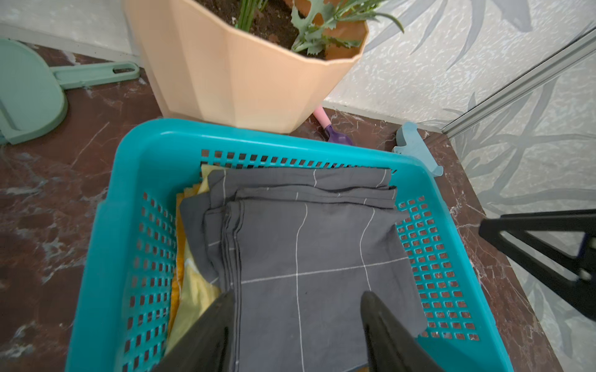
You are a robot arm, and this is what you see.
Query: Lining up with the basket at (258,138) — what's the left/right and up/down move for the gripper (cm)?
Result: Slide 3.4 cm to the left and 3.8 cm up.
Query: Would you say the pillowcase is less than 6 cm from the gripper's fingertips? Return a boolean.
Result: False
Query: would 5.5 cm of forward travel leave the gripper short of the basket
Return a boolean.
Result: True
